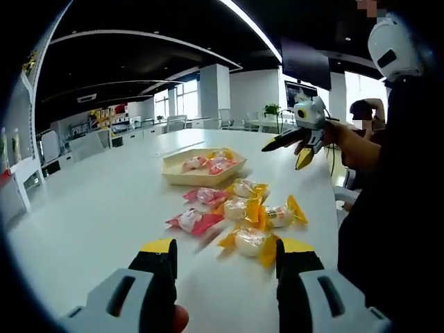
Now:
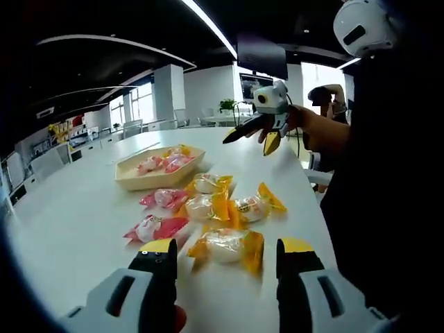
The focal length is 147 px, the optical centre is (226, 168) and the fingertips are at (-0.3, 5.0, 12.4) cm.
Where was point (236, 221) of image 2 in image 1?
[263, 224]
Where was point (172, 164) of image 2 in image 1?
[216, 167]
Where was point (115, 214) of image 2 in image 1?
[157, 202]
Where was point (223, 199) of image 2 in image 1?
[256, 204]
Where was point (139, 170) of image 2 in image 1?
[183, 166]
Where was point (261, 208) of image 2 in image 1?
[286, 217]
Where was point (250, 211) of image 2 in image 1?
[276, 218]
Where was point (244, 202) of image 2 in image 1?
[273, 210]
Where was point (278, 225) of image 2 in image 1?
[297, 233]
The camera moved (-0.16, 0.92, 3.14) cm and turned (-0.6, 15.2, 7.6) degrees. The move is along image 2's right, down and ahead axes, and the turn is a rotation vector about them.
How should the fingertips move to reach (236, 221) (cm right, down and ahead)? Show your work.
Same point in image 1: (263, 224)
Lens distortion: small
Without the rotation = (263, 224) rotated by (0.6, -15.2, -7.6) degrees = (230, 218)
Parallax in x = 230 − 236 = -6 px, too small to triangulate
Estimated depth ≈ 14.4 cm
Right of the camera ≈ 1.0 cm
Down from the camera ≈ 5.4 cm
From the fingertips = (right, down, depth) − fingertips = (1.0, 5.4, 14.4) − (-0.3, 5.0, 12.4) = (1.3, 0.4, 2.0) cm
Is that point where the fingertips would close? no
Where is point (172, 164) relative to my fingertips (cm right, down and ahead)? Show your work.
Same point in image 1: (216, 167)
Lens distortion: small
Without the rotation = (216, 167) rotated by (0.6, -15.2, -7.6) degrees = (175, 169)
Parallax in y = 169 − 164 = 5 px, too small to triangulate
Estimated depth ≈ 24.4 cm
Right of the camera ≈ -9.4 cm
Down from the camera ≈ -0.7 cm
From the fingertips = (right, down, depth) − fingertips = (-9.4, -0.7, 24.4) − (-0.3, 5.0, 12.4) = (-9.1, -5.7, 12.0) cm
Is that point where the fingertips would close? no
